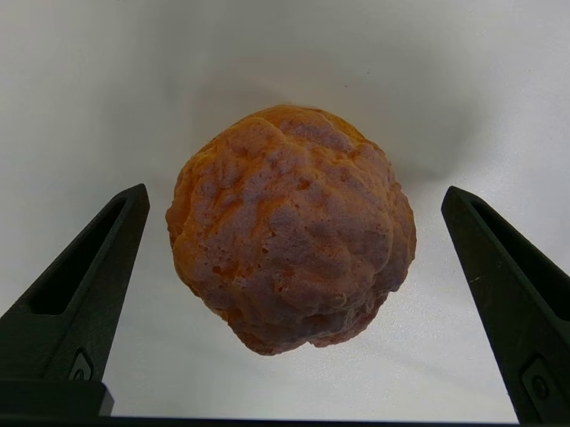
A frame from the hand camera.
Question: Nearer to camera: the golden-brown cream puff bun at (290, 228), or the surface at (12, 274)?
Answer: golden-brown cream puff bun at (290, 228)

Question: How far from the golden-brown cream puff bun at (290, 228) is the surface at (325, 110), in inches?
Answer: 2.3

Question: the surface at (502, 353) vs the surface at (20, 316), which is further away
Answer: surface at (502, 353)

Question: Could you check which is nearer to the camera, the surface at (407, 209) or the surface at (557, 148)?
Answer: surface at (407, 209)

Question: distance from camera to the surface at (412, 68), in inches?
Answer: 4.9

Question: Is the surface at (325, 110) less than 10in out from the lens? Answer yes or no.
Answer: Yes

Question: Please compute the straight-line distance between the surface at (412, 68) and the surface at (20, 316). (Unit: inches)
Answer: 4.8

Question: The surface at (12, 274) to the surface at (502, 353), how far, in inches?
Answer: 7.3

